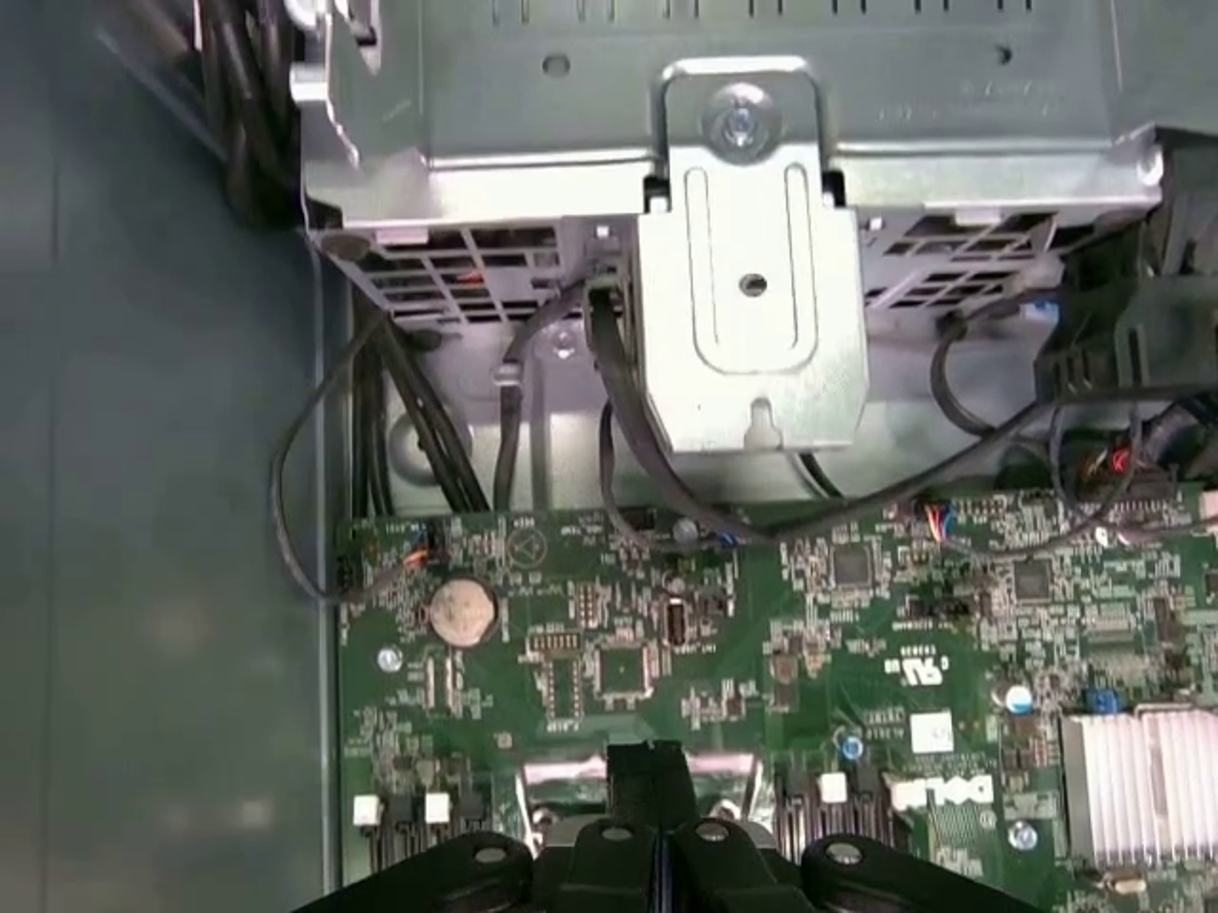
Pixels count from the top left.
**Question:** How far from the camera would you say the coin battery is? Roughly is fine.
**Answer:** 0.23 m.

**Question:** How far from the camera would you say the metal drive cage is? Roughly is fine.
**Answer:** 0.16 m.

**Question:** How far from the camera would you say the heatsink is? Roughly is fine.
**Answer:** 0.23 m.

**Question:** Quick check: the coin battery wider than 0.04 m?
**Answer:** No.

